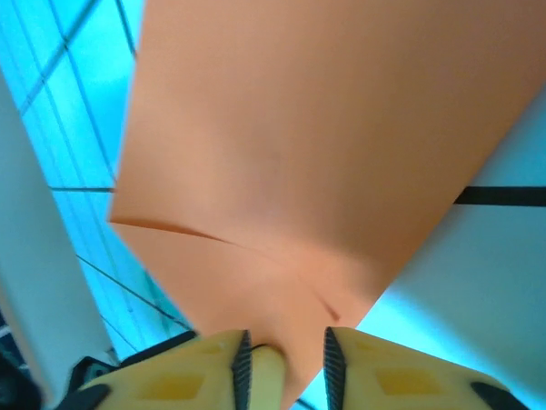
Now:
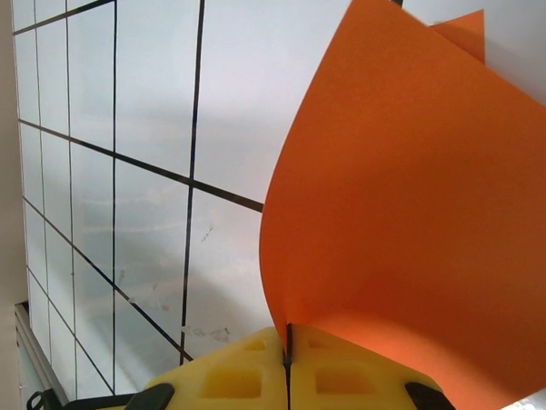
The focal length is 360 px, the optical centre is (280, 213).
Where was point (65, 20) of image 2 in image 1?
[45, 84]
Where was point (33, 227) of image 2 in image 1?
[92, 280]
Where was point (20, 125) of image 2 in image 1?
[53, 193]
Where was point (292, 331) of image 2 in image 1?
on the gripper
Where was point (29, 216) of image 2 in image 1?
[86, 271]
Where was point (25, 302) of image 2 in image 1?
[112, 347]
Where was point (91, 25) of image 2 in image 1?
[63, 79]
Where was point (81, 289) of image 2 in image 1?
[143, 323]
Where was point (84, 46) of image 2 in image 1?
[65, 101]
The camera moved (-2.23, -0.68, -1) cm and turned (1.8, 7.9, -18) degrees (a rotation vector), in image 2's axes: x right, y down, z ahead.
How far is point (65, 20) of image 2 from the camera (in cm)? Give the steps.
Same point in image 1: (45, 84)
Lens distortion: small
With the camera's turn undone = (45, 84) rotated by (-1.8, -7.9, 18) degrees = (29, 5)
Disparity in x = 29 − 65 = -36 px
Pixels from centre = 29 − 280 = -251 px
Depth = (focal length × move right − pixels from centre × move ahead) / disparity = (360 × (-2.23) − (-251) × (-1)) / (-36) = (-802.8 − 251) / (-36) = -1053.8 / (-36) = 29.3 cm
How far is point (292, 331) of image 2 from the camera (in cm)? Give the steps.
Same point in image 1: it moves with the camera, so can't triangulate
Estimated depth ≈ 8.4 cm
